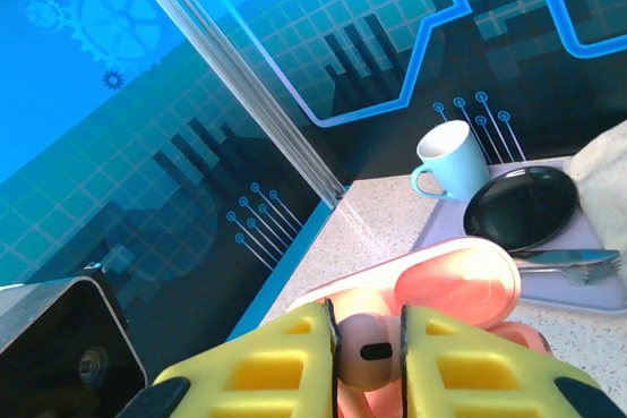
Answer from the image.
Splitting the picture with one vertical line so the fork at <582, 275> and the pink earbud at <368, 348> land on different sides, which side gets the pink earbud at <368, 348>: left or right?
Left.
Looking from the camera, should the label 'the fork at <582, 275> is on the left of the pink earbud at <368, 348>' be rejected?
Yes.
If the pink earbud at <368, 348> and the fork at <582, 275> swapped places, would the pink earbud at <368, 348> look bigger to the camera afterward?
No.
